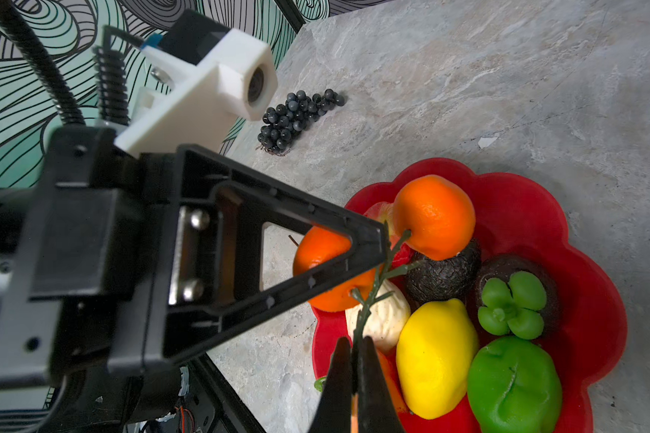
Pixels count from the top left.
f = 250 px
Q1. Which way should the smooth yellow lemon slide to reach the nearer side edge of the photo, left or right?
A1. Right.

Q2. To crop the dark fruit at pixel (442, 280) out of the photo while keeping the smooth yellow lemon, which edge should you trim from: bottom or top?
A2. Top.

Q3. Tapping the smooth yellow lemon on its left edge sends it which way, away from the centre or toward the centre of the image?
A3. Away from the centre.

